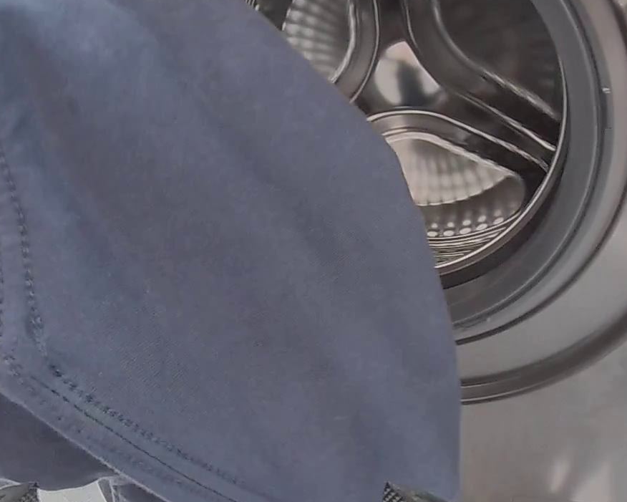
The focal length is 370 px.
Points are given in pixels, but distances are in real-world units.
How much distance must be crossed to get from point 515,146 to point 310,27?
0.30 meters

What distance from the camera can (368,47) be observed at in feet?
1.49

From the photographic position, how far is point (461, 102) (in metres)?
0.46

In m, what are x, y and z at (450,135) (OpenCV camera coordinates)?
(0.180, -0.148, 0.484)

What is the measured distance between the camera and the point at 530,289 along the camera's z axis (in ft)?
0.78

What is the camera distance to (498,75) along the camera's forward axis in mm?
425

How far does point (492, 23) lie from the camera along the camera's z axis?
408mm

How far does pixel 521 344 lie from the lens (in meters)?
0.26

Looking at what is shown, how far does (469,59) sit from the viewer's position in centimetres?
42.3

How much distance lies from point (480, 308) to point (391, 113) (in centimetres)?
31.7

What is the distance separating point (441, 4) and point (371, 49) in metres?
0.10

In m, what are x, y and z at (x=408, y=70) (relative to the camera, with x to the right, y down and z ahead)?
(0.125, -0.222, 0.458)

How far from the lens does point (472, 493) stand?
35.4cm

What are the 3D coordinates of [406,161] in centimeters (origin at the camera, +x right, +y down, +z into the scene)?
(13.1, -12.4, 53.2)

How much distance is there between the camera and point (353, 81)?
48.8 cm

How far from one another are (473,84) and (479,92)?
0.01 m
